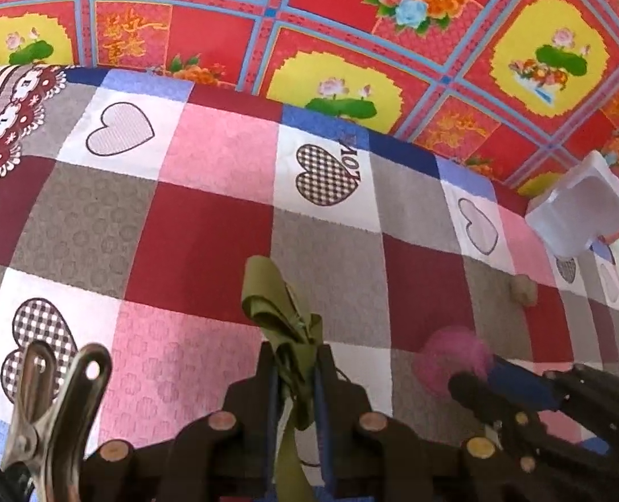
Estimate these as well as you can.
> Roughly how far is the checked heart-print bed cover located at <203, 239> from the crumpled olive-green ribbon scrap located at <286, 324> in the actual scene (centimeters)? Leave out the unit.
10.1
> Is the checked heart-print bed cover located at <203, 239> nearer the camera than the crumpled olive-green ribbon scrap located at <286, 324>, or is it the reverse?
crumpled olive-green ribbon scrap
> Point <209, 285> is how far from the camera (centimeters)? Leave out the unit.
17.7
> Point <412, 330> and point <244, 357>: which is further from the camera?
point <412, 330>
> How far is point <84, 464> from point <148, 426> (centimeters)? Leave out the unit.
8.8
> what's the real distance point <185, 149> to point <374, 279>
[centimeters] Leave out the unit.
15.0
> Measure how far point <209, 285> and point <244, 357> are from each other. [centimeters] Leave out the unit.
4.2
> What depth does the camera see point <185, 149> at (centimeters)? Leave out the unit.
21.6
